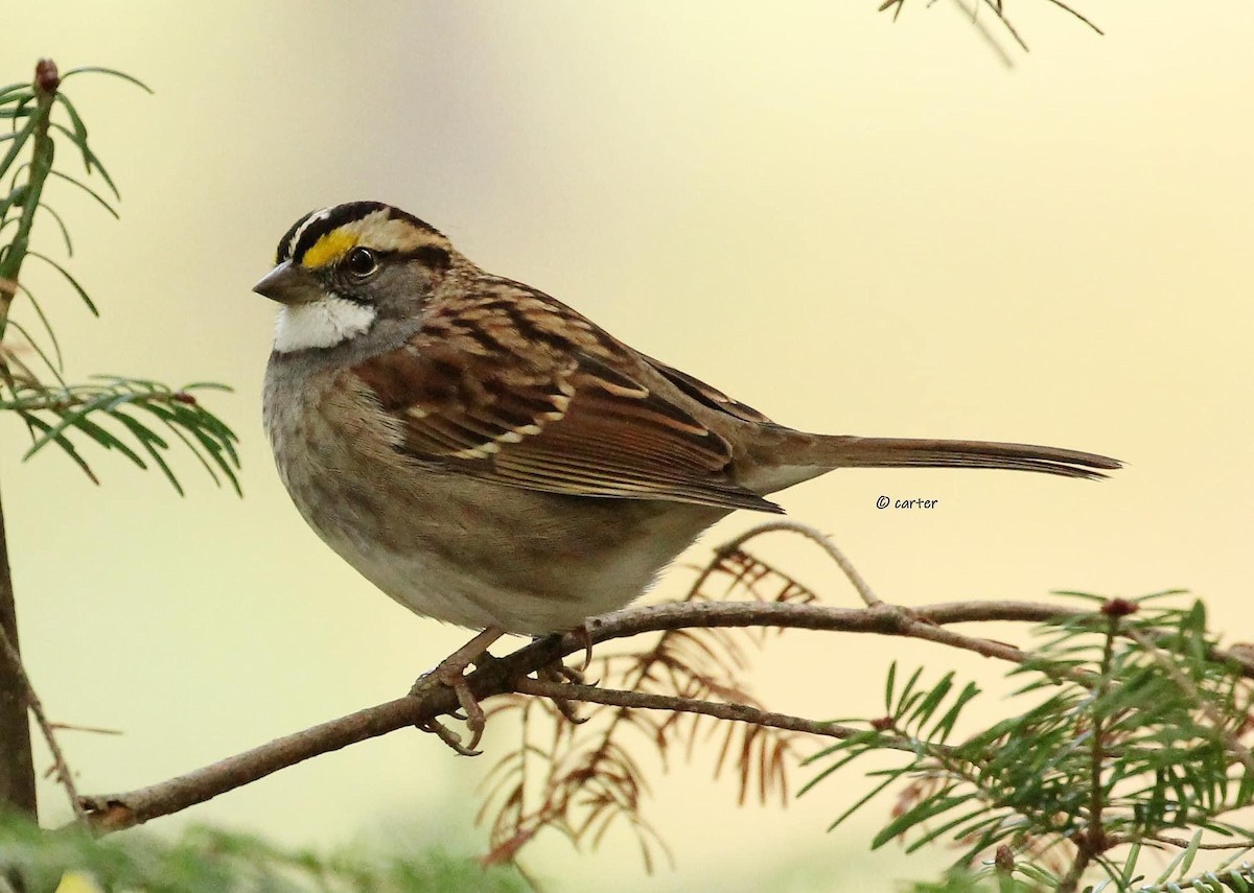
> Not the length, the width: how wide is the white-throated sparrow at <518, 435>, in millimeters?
Roughly 78 mm
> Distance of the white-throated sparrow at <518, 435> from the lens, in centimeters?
Roughly 44.9 cm
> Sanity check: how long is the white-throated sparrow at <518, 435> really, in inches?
Roughly 6.9 in
